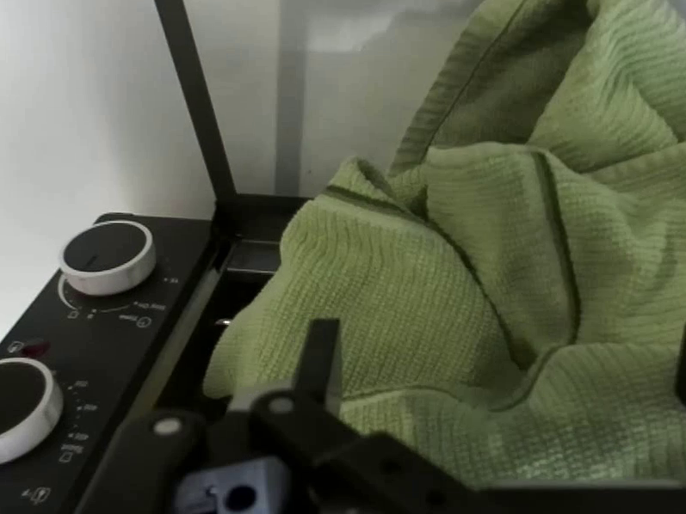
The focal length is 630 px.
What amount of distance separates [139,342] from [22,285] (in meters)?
0.204

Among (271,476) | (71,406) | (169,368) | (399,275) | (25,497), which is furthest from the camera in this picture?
(169,368)

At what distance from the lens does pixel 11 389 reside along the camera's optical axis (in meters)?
0.254

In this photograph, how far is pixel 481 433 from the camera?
0.550 ft

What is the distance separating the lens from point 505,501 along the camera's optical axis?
8.8 cm

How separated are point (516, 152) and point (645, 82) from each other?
0.171 feet

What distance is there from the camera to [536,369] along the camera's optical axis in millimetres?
183

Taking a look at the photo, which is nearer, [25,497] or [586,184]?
[586,184]

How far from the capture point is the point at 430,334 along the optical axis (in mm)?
211

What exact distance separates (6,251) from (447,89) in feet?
1.060

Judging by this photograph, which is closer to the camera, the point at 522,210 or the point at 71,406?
the point at 522,210

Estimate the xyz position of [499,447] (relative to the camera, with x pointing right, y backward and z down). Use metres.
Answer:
(0.041, -0.161, 0.050)

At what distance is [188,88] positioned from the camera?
29.0 cm

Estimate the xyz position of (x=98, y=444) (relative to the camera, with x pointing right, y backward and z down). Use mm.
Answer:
(-94, -253, 73)

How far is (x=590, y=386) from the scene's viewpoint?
0.535 feet

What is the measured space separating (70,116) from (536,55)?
0.256 meters

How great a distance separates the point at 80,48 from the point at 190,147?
71 mm

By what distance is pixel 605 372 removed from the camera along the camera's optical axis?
165 mm

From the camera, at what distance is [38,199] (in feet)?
1.317

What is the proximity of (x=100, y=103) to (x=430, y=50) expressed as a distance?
0.603ft

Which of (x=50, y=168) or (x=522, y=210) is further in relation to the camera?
(x=50, y=168)

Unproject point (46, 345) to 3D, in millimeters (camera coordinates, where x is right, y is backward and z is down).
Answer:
(-132, -294, 40)

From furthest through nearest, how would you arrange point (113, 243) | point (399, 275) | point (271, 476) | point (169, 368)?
point (113, 243), point (169, 368), point (399, 275), point (271, 476)
